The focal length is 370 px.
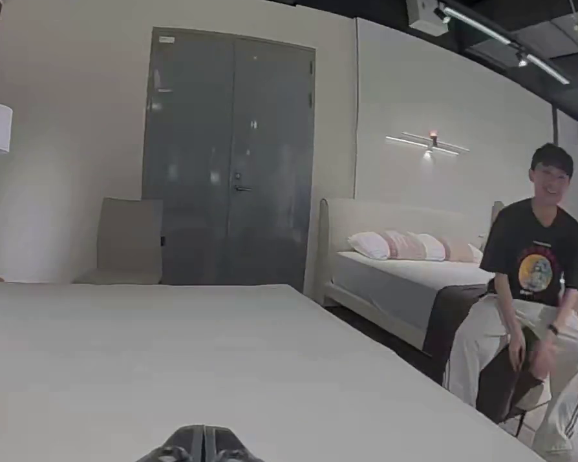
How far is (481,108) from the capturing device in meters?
3.97

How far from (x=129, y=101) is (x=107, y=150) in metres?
0.44

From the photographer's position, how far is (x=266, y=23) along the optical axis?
3.00 m

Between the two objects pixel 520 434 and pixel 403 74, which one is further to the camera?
pixel 403 74

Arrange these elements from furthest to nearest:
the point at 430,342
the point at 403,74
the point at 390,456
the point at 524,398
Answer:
the point at 403,74
the point at 430,342
the point at 524,398
the point at 390,456

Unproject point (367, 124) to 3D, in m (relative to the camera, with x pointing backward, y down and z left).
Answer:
(-3.403, -1.009, -0.765)

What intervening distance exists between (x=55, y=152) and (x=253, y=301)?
2.27 m

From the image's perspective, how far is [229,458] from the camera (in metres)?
0.08

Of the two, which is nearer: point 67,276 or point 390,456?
point 390,456

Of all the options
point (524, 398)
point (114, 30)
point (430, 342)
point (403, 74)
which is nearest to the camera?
point (524, 398)

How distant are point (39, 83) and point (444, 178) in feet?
12.95

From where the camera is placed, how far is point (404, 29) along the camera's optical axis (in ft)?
11.71

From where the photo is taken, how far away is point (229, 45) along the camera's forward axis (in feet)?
9.53

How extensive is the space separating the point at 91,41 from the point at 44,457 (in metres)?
3.13

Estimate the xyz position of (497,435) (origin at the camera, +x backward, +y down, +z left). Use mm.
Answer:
(-502, 325, -371)

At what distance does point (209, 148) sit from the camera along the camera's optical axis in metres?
2.92

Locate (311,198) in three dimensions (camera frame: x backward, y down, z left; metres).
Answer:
(-3.284, -0.288, -0.208)

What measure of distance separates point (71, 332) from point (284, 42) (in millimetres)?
3078

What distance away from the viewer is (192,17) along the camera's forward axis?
109.00 inches

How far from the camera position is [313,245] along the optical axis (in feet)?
10.92

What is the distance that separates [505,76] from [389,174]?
2.56 m

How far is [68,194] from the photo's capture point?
2.52m

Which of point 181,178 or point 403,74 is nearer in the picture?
point 181,178
